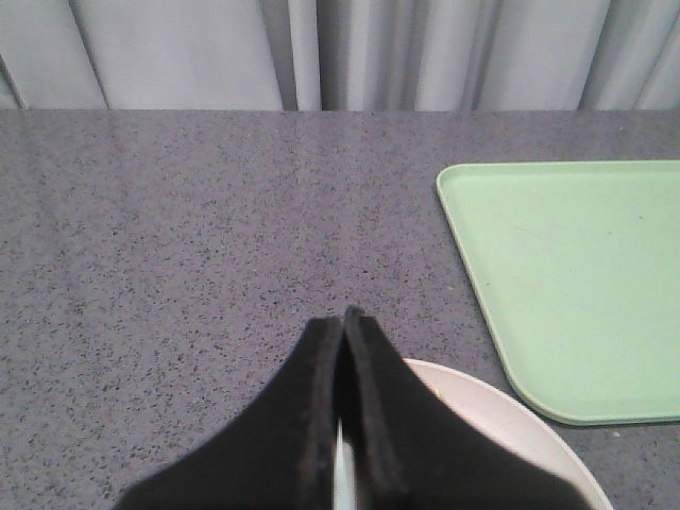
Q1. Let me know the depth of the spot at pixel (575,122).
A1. 59.2 centimetres

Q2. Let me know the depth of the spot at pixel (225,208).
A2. 44.9 centimetres

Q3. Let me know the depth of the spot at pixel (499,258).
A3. 40.8 centimetres

